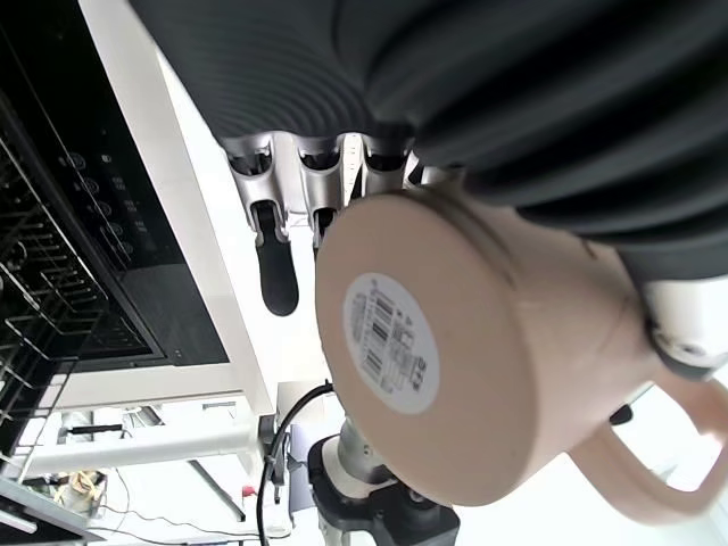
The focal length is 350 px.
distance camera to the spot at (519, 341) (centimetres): 8
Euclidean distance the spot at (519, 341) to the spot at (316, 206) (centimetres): 10
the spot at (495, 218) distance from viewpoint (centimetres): 8
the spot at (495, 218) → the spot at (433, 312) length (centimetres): 3
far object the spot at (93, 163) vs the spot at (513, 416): spot at (93, 163)
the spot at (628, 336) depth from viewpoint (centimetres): 9
